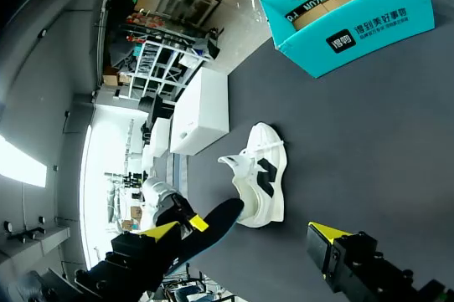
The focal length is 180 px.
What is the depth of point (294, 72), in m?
0.46
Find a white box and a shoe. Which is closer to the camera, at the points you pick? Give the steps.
White box: pixel (201, 110), depth ≈ 63.3 cm
Shoe: pixel (259, 166), depth ≈ 43.8 cm
Depths: 43.8 < 63.3
Closer to the camera: shoe
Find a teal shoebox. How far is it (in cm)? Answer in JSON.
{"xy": [318, 49], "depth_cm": 30.0}
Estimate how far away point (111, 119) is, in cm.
380.0
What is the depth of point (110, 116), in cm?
377.8
